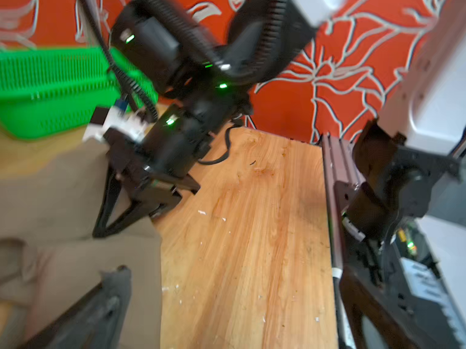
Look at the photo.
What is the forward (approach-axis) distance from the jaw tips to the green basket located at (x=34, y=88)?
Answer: 0.270 metres from the fingertips.
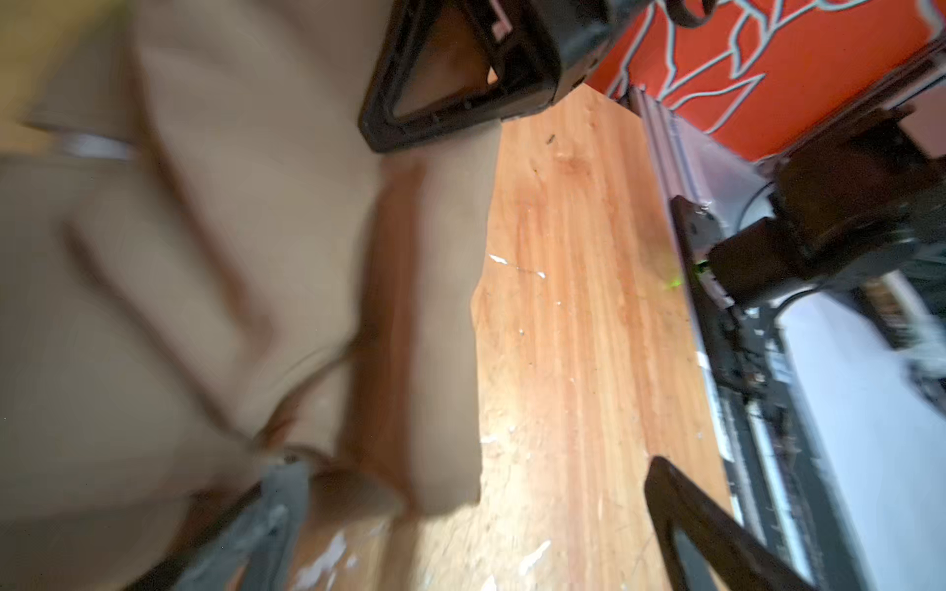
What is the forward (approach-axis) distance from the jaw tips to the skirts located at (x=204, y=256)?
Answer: 0.038 metres from the fingertips.
